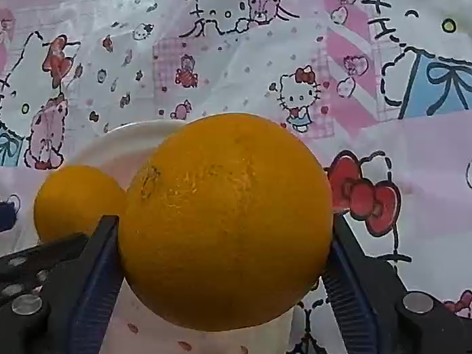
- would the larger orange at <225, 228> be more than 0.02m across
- Yes
